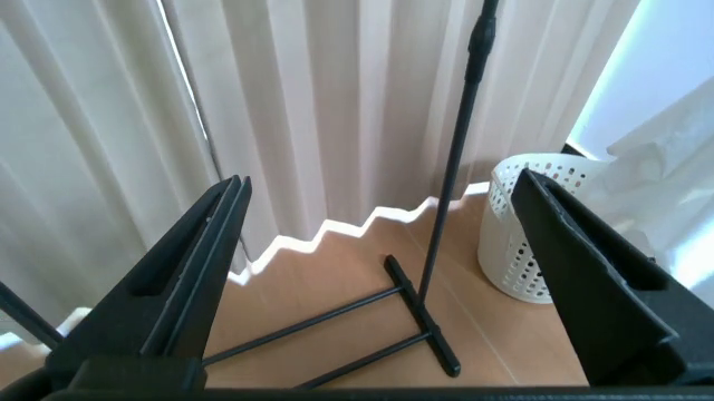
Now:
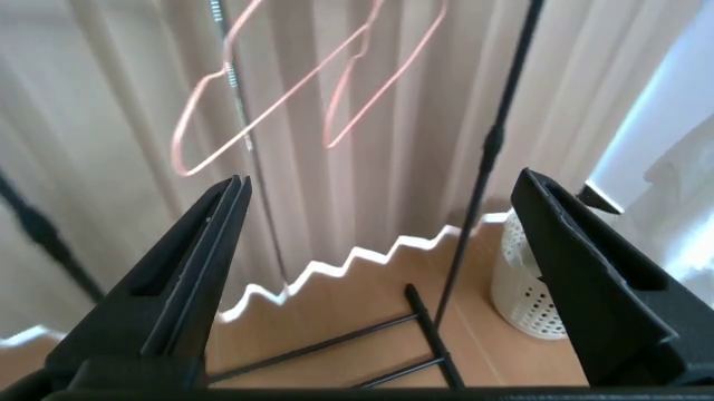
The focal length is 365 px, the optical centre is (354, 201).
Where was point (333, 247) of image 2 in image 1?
[300, 222]
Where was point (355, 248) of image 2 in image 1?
[326, 222]
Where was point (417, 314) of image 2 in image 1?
[400, 287]
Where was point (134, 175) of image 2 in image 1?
[40, 121]
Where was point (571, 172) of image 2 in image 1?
[551, 133]
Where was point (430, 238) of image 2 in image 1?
[409, 210]
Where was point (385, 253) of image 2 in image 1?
[360, 225]
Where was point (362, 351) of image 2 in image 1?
[339, 331]
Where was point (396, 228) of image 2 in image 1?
[371, 201]
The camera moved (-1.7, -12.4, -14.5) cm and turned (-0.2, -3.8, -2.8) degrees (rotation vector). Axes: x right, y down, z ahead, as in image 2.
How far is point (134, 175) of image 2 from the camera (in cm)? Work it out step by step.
In image 1: (40, 121)
Lens distortion: small
Corrected for the turn = (40, 121) rotated by (0.2, 3.8, 2.8) degrees = (84, 110)
Shift in y = 110 - 175 = -65 px
Pixels from centre = 110 - 201 = -91 px
Depth = (focal length * move down - pixels from centre * move ahead) / shift = (365 * (-12.4) - (-91) * (-14.5)) / (-65) = (-4526 - 1319.5) / (-65) = -5845.5 / (-65) = 89.9 cm
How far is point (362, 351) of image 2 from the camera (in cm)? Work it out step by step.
In image 1: (339, 331)
Lens distortion: small
Corrected for the turn = (339, 331) rotated by (0.2, 3.8, 2.8) degrees = (357, 329)
Shift in y = 329 - 351 = -22 px
Pixels from centre = 329 - 201 = 128 px
Depth = (focal length * move down - pixels from centre * move ahead) / shift = (365 * (-12.4) - 128 * (-14.5)) / (-22) = (-4526 - (-1856)) / (-22) = -2670 / (-22) = 121.4 cm
